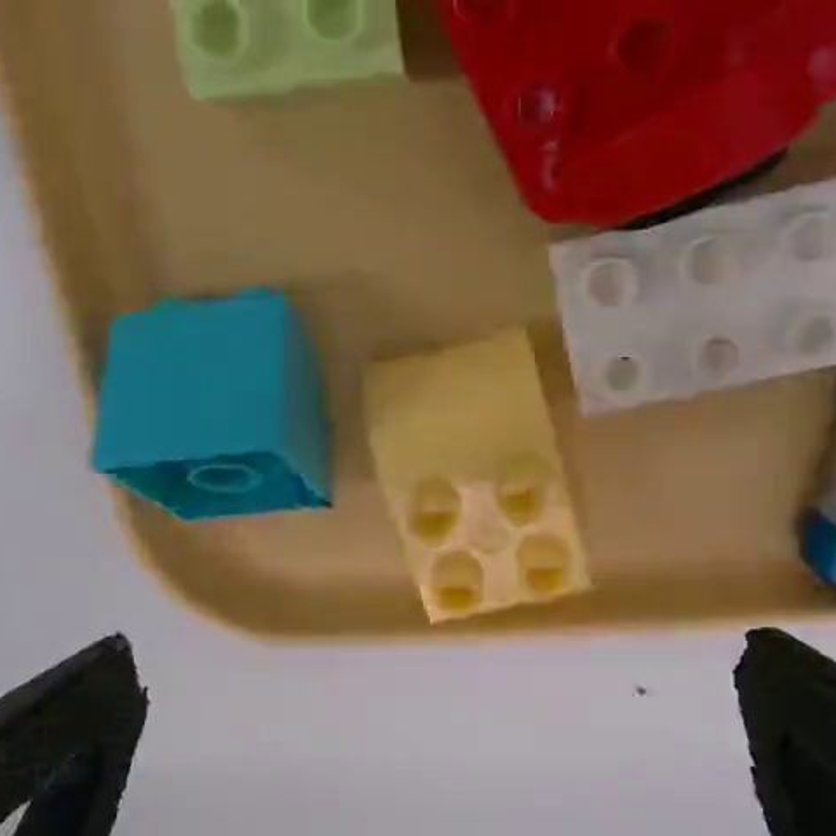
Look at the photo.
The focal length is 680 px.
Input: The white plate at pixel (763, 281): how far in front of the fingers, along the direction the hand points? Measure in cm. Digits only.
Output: 3.8
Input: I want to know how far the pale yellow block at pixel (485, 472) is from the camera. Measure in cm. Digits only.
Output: 12.0
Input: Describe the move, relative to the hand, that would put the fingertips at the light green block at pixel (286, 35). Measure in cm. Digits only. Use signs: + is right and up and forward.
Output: -2.2, 8.0, 3.9
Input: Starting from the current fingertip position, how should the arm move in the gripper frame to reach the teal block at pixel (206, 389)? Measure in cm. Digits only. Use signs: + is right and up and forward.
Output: -4.0, 2.8, 3.6
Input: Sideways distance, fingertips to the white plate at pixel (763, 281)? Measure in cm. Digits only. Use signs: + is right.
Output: 5.2
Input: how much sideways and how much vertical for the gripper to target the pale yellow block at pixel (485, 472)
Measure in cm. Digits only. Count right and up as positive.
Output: 0.8, 1.2
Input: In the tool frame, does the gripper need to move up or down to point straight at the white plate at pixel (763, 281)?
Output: up
